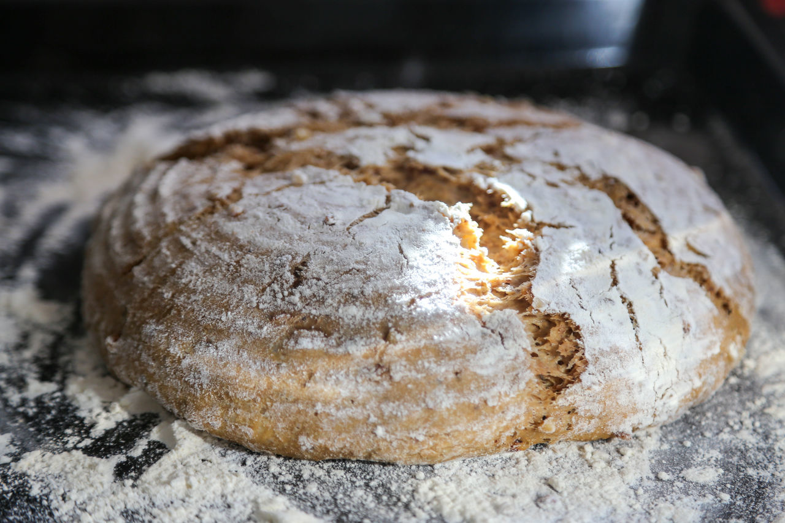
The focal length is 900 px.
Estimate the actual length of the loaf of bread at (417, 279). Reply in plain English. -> The longest side of the loaf of bread at (417, 279) is approximately 245 mm.
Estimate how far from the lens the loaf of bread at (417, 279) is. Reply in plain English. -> Seen from the camera, the loaf of bread at (417, 279) lies at a depth of 320 mm.
